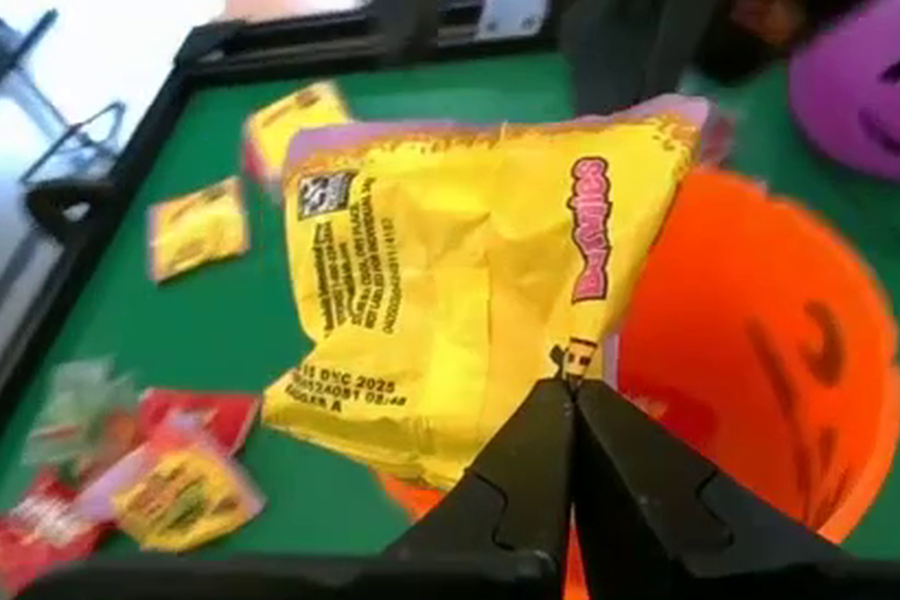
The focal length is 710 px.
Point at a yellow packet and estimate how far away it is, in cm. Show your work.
Position in the image: (198, 226)
Edges: (149, 244), (243, 213)
Size in pixels = sqrt((243 - 149)**2 + (244 - 213)**2) = 99 px
Actual size ~ 7.4 cm
Depth = focal length * actual size / size in pixels = 710 * 7.4 / 99 = 53.1 cm
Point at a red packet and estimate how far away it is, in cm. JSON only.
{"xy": [31, 539], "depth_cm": 38.0}
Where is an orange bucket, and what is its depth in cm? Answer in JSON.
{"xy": [758, 333], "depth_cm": 31.2}
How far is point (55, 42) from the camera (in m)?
2.698
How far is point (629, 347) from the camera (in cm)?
36.6
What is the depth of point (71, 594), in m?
0.036
